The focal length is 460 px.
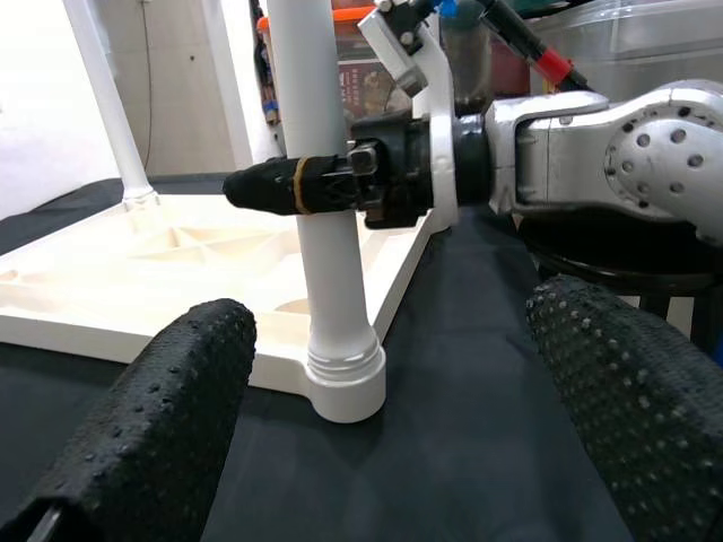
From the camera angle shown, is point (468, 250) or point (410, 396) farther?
point (468, 250)

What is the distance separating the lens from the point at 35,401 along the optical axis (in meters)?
0.315

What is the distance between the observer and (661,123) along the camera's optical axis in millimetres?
182

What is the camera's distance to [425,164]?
0.722 ft

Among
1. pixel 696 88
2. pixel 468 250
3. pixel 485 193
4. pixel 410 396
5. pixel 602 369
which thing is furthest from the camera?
pixel 468 250

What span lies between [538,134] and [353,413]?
18.6cm

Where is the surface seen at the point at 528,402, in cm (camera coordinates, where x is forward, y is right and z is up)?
(28.2, 9.9, -8.1)

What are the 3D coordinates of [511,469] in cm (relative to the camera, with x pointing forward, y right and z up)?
(24.4, 7.7, -10.6)

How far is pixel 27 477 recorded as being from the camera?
26.5 cm

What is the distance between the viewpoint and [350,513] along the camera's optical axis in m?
0.229

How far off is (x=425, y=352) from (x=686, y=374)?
277mm

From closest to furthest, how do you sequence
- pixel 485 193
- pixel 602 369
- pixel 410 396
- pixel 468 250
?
pixel 602 369, pixel 485 193, pixel 410 396, pixel 468 250

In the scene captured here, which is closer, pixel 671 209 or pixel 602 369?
pixel 602 369

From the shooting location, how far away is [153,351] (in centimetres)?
7.3

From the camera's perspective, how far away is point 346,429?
0.276m

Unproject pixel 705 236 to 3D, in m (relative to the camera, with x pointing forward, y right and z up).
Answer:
(0.188, 0.141, 0.016)

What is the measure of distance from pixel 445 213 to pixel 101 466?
0.201m

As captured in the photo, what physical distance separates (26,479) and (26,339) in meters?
0.142

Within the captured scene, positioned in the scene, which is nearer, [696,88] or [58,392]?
[696,88]

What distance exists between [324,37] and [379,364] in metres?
0.181

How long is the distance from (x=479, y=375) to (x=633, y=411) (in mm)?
249

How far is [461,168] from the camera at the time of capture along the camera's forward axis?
8.69 inches

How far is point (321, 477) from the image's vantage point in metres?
0.249
